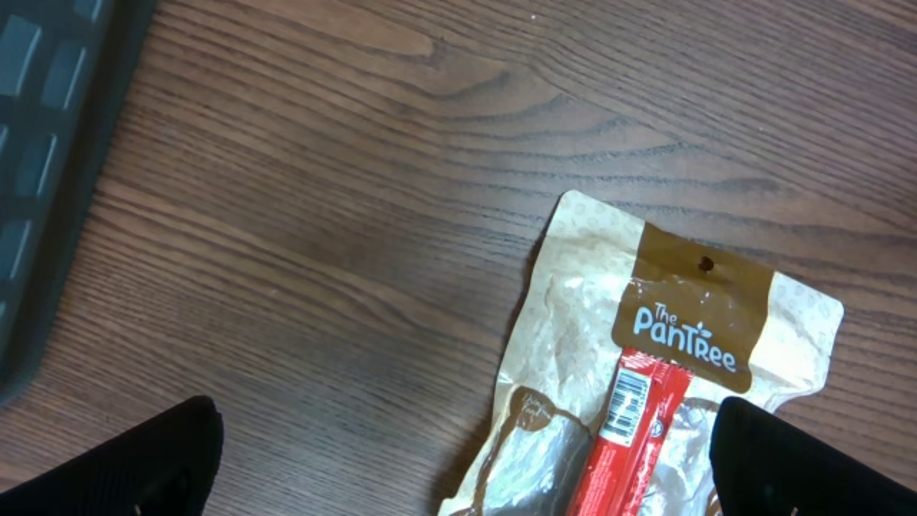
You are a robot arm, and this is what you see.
Taking the camera as the origin, where is the barcode? Express it as x, y, z in metres along x right, y down, z forward.
Answer:
(0.078, 0.057, 0.210)
Could you estimate how far the snack pouch is from the gripper's fingertips in each direction? Please give signed x, y, z in metres, where the axes are x right, y down, z forward.
Answer:
(0.084, -0.020, 0.124)
